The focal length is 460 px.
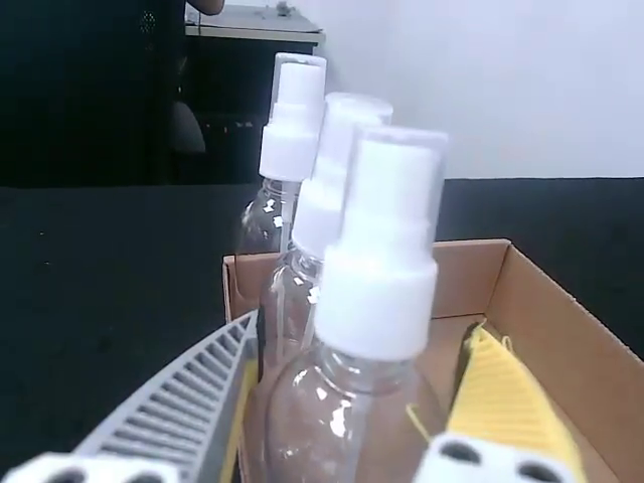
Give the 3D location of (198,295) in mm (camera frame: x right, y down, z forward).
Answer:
(-71, 38, 293)

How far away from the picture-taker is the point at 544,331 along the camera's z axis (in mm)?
233

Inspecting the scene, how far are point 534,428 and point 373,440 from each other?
0.035 m

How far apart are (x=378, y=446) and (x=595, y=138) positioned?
0.842 meters

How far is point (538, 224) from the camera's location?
0.421m

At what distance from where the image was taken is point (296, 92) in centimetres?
15.1

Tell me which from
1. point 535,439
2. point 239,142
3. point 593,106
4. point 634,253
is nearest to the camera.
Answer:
point 535,439

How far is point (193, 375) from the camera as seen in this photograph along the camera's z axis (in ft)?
0.313

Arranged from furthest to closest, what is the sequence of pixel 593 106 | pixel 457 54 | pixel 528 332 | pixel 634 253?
pixel 457 54, pixel 593 106, pixel 634 253, pixel 528 332

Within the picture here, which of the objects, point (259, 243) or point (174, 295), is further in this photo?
point (174, 295)

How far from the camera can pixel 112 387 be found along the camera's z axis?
0.741 feet

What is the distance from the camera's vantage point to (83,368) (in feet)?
0.768

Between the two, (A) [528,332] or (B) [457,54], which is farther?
(B) [457,54]

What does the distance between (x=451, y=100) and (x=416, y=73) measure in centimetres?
16.9

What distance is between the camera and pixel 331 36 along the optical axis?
1.513 metres

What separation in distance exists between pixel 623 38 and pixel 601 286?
1.864 feet

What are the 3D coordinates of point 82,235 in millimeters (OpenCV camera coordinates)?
(-169, 0, 340)

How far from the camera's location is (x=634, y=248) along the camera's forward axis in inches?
15.60

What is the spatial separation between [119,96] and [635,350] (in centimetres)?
58.6

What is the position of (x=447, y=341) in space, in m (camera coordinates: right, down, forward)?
(0.078, 0.060, 0.260)

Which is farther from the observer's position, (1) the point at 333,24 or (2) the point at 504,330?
(1) the point at 333,24

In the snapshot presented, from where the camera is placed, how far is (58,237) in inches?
13.23

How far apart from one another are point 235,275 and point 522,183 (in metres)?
0.407
